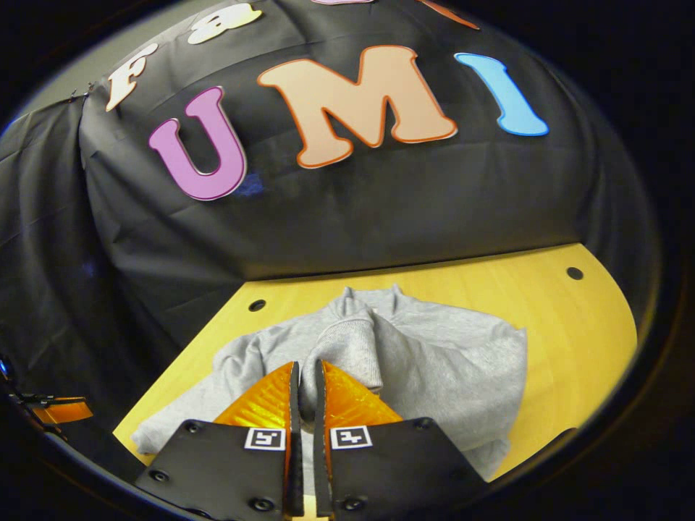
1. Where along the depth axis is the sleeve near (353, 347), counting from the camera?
0.156 m
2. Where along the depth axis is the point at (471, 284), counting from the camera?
0.461 m
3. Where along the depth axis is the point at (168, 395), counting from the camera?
0.299 m
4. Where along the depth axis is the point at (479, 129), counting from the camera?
0.393 m
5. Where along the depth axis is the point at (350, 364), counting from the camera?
0.143 m
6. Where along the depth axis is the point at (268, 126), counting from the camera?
0.416 m
